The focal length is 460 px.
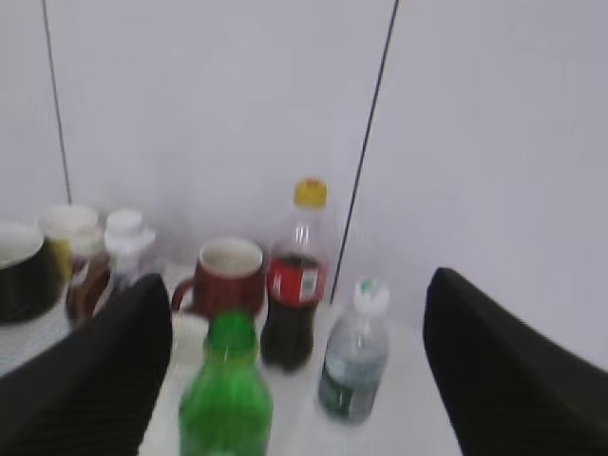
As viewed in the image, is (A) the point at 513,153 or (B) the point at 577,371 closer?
(B) the point at 577,371

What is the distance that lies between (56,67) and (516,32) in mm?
572

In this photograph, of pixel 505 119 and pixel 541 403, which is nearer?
pixel 541 403

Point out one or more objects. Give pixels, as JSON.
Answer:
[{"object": "water bottle", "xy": [353, 355]}]

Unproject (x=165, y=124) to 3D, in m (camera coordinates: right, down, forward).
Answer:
(-0.189, -0.115, 0.628)

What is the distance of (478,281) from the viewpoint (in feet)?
1.967

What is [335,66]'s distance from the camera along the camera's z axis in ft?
1.765

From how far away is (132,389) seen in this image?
96mm

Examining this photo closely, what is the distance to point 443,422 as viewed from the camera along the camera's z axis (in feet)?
1.678

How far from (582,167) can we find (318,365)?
1.220ft

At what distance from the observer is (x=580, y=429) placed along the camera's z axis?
0.059 metres

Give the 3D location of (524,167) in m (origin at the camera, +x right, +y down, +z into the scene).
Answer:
(0.246, -0.049, 0.529)

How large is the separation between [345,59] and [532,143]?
0.746 ft

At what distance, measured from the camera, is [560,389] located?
0.069 meters

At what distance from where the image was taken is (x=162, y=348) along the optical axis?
0.113 meters

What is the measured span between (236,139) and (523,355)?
0.558m

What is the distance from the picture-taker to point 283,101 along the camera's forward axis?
0.571m
